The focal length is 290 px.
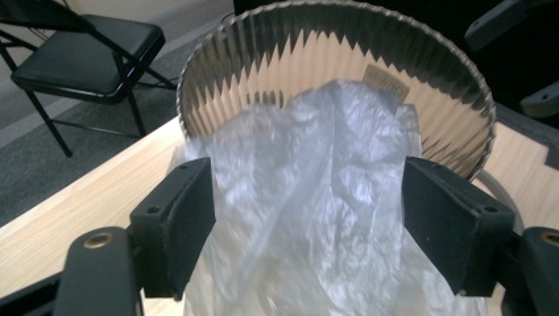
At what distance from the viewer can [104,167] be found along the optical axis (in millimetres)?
449

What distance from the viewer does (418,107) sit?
0.829ft

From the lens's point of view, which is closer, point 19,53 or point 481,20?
point 481,20

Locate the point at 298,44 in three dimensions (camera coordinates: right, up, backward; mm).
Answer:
(18, 109, -272)

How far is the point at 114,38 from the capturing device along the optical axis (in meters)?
1.006

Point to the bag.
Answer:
(310, 198)

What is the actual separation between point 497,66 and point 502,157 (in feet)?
2.797

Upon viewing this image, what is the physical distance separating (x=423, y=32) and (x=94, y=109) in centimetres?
155.4

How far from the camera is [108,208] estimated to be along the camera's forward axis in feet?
1.346

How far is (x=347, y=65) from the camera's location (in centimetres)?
28.2

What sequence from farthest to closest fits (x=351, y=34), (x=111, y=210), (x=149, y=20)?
1. (x=149, y=20)
2. (x=111, y=210)
3. (x=351, y=34)

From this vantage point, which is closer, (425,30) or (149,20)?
(425,30)

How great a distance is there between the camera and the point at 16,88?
138.4 centimetres

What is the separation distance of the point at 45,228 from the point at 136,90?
4.061 ft

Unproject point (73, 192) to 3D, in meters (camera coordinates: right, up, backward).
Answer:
(-0.308, -0.052, -0.424)

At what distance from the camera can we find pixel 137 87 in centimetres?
147.5

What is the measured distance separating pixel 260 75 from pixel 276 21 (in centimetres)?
5.0

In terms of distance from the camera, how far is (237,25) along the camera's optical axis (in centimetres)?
23.7
